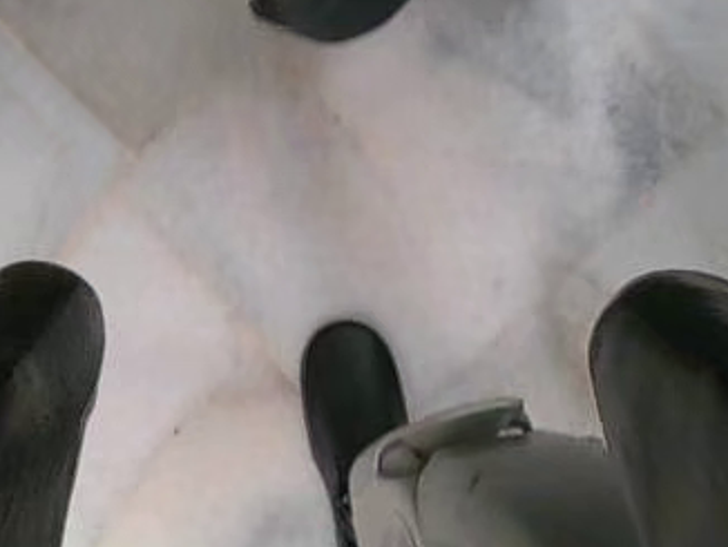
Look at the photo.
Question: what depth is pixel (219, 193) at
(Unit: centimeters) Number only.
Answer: 62.5

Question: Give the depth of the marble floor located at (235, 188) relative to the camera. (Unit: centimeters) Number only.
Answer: 62.6

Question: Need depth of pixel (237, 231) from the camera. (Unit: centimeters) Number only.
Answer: 62.6

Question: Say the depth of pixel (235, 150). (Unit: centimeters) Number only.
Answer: 62.7

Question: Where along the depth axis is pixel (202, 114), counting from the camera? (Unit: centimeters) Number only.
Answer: 62.5

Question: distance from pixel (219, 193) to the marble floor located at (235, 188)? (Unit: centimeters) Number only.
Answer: 1.1

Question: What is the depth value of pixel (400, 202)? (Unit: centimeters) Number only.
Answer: 63.7

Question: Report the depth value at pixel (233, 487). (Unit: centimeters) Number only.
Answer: 62.6

